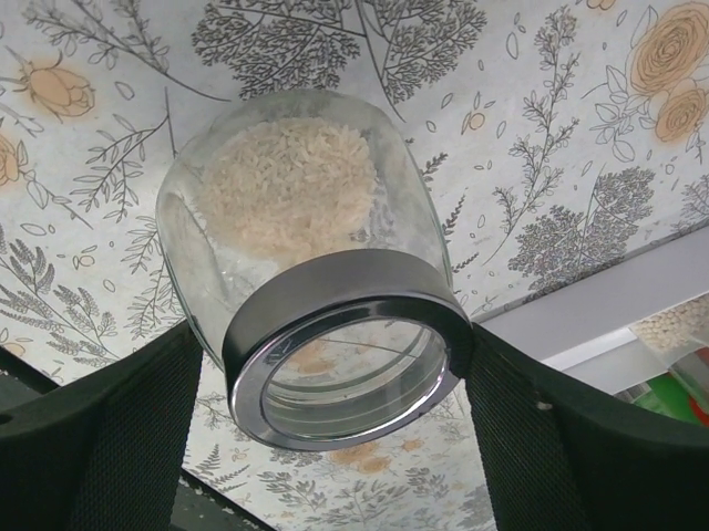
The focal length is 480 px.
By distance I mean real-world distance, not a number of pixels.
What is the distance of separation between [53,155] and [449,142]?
158 mm

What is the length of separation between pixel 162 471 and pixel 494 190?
19.3cm

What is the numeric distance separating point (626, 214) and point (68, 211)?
11.31 inches

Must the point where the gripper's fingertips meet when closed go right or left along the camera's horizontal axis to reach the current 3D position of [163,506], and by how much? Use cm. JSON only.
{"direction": "left", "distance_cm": 3.9}

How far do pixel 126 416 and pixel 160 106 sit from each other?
119 mm

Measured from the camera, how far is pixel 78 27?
14.6cm

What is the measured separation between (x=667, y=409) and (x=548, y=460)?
1.101 feet

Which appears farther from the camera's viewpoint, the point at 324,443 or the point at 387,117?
the point at 387,117

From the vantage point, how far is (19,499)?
0.195 feet

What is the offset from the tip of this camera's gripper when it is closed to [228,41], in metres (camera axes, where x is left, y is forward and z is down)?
(0.036, 0.012, -0.097)

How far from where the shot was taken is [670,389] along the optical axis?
36.1 cm

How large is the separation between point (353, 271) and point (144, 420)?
0.06m

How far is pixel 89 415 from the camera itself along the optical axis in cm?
7.7

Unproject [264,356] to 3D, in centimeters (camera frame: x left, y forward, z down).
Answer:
(2.0, 10.7, 2.1)

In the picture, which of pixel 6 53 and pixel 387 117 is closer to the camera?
pixel 6 53

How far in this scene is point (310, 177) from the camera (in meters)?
0.13

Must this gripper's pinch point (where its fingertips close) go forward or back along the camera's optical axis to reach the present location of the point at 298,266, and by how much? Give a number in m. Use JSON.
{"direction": "back", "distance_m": 0.036}

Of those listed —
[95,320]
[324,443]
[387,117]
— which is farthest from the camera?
[95,320]

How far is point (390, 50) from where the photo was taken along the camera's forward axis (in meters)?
0.18

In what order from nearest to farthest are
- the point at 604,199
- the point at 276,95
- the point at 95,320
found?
1. the point at 276,95
2. the point at 95,320
3. the point at 604,199

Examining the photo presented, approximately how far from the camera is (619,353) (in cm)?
38.0

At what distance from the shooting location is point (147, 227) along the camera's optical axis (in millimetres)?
198

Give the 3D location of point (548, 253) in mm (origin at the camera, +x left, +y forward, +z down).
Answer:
(-115, 284, -7)

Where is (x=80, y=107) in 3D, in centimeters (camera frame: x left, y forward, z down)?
(9.5, 16.1, -5.4)

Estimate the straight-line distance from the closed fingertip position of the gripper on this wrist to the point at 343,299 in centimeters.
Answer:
4.6

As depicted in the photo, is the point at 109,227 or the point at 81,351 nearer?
the point at 109,227

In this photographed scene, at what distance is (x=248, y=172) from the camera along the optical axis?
136 millimetres
